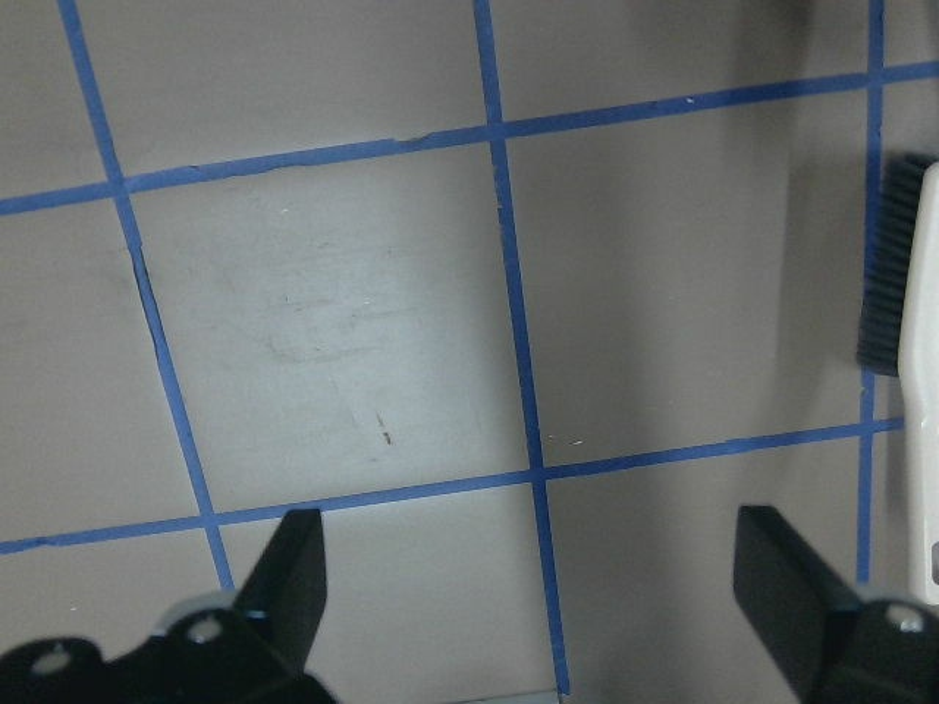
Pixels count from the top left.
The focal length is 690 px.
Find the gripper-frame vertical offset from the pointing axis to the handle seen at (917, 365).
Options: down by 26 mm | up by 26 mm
down by 26 mm
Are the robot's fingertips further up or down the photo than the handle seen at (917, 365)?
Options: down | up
down
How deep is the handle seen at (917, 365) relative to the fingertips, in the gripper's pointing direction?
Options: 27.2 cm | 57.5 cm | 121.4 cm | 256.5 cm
27.2 cm
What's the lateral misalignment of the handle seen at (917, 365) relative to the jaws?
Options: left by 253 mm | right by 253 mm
right by 253 mm
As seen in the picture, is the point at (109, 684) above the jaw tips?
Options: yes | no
no
